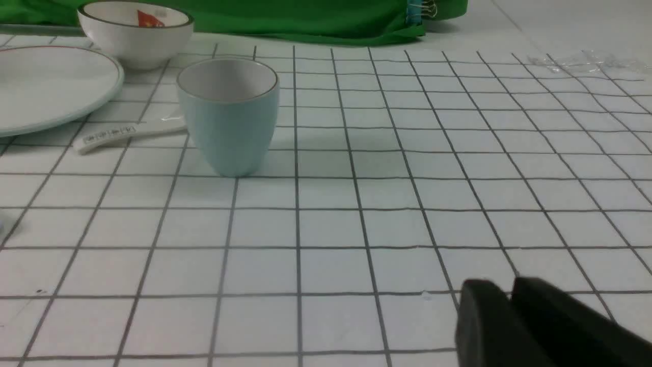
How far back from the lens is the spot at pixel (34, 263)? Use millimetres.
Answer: The spot at pixel (34, 263) sits about 284 millimetres away.
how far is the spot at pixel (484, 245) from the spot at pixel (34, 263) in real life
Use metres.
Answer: Roughly 0.290 metres.
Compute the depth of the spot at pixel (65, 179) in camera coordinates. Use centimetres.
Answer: It's roughly 34.7 centimetres from the lens.
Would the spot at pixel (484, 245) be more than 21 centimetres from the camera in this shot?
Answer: yes
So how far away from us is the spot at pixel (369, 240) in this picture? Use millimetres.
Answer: 318 millimetres.
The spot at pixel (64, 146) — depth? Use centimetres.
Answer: The camera is 37.9 centimetres from the spot at pixel (64, 146).
